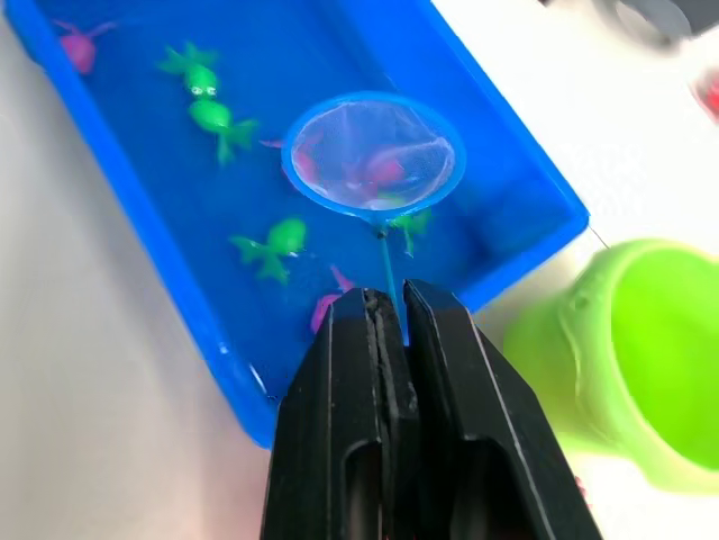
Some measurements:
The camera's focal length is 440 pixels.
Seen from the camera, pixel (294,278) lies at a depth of 225 mm.
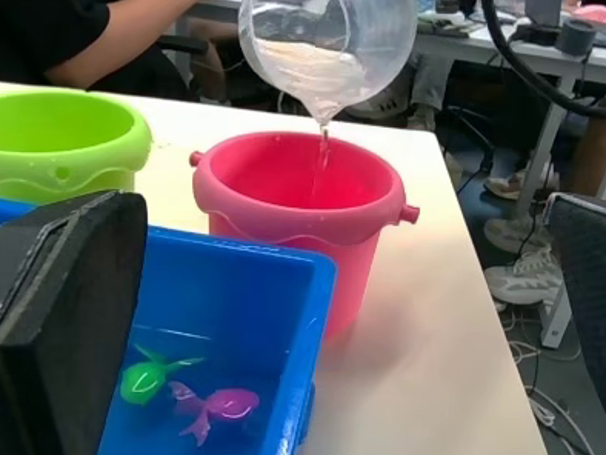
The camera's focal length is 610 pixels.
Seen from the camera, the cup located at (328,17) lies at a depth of 343 mm.
